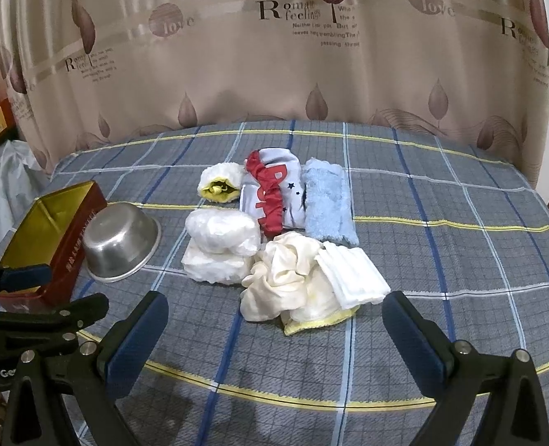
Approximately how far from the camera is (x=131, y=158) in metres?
0.492

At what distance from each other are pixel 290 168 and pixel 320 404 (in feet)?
0.833

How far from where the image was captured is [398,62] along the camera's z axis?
1.235 feet

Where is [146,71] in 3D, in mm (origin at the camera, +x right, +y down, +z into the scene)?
(-286, -336, 440)

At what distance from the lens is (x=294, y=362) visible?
191 millimetres

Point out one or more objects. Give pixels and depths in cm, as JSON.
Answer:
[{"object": "folded pale-blue fluffy towel", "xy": [328, 205], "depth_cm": 25.8}]

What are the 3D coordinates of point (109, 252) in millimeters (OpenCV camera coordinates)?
(-199, 36, 260)

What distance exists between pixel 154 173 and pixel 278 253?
33.7 centimetres

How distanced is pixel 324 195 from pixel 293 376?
0.594ft

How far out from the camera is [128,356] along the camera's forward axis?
2.60 inches

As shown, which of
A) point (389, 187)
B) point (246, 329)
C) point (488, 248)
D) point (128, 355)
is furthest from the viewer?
point (389, 187)

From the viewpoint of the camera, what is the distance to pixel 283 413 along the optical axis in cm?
15.9

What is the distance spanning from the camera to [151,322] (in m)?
0.086

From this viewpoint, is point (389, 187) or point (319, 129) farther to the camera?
point (319, 129)

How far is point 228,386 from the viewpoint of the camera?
0.176 m

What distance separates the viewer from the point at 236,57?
420 millimetres

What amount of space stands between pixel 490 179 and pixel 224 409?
0.551 meters

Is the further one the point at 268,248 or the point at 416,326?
the point at 268,248
